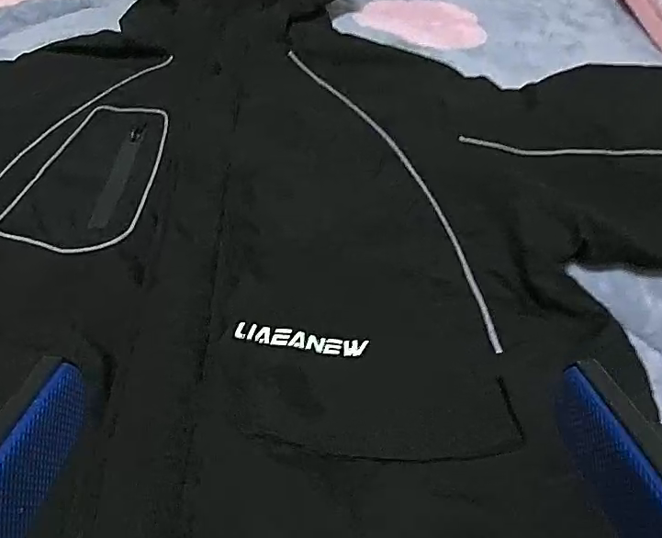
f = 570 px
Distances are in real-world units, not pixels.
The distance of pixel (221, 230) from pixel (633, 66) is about 40.5 cm.
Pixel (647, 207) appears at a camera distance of 38.4 cm.
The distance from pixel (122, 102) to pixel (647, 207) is 44.7 cm.
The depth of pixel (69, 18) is 58.9 cm.
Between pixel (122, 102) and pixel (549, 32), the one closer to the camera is pixel (122, 102).
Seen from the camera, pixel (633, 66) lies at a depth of 45.8 cm.
